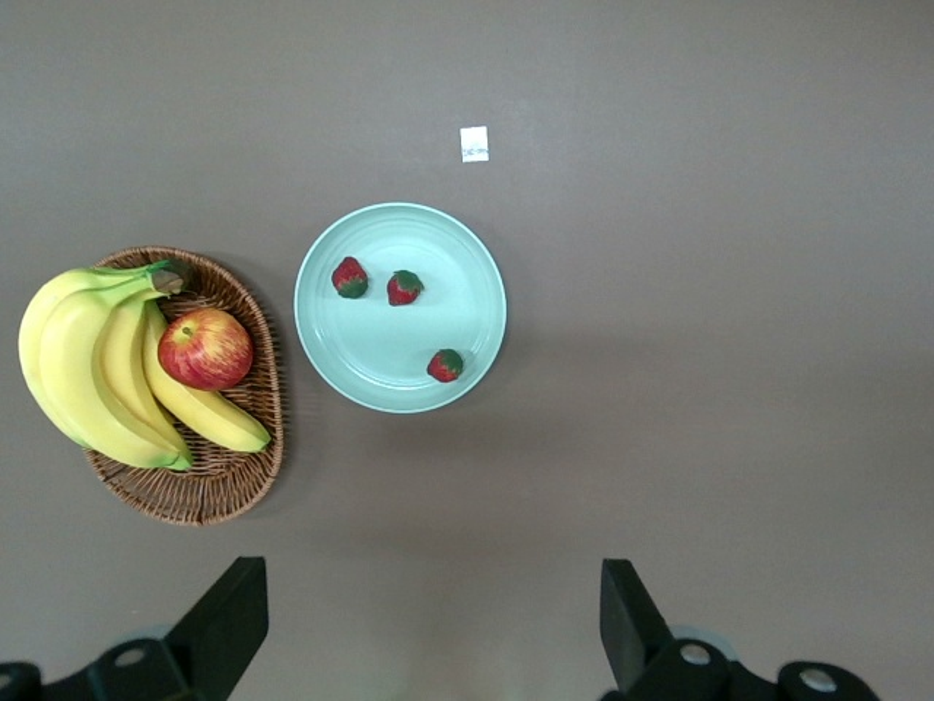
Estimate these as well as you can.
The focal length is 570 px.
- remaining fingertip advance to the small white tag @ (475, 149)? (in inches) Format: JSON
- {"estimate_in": 14.7}
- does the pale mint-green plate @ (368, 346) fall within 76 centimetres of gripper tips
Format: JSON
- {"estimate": true}
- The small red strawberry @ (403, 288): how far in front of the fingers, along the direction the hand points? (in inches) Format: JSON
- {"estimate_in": 14.1}
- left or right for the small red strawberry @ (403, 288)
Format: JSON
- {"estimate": "left"}
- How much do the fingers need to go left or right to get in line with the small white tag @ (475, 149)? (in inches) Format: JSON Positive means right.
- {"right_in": 0.5}
